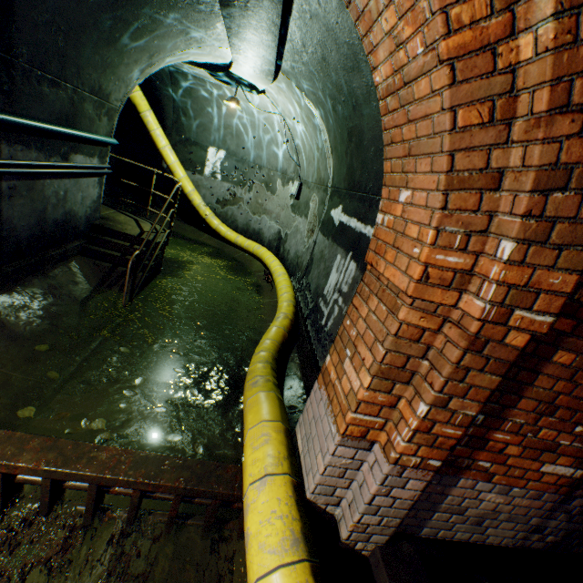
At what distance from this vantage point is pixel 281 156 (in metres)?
8.87

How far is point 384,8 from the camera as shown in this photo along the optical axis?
1337 millimetres

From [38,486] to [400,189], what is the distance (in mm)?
3688

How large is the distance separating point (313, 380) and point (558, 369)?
113 inches

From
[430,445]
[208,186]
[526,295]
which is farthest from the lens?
[208,186]

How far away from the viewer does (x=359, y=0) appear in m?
1.46

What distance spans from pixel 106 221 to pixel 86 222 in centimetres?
60

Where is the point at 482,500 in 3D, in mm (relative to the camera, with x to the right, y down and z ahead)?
(1418, 1553, 2166)

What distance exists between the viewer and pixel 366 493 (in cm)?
189

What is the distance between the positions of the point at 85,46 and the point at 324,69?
10.5 ft

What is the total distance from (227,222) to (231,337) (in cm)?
636

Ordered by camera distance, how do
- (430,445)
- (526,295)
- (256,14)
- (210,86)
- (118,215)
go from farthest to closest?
1. (210,86)
2. (118,215)
3. (256,14)
4. (430,445)
5. (526,295)

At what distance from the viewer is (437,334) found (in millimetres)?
1642

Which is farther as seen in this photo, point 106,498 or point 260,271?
point 260,271

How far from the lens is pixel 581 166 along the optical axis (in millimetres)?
1179

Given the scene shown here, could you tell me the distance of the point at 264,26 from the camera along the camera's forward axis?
3854 millimetres

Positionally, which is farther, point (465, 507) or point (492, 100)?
point (465, 507)

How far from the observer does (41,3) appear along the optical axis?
9.81 ft

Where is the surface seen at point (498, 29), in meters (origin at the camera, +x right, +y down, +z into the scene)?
(0.78, -0.99, 1.10)

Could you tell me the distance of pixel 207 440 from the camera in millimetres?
3287

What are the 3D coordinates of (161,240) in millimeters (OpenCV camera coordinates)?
(-2865, -1136, 6434)

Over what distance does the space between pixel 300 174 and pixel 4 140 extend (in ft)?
20.8

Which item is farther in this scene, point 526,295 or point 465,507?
point 465,507
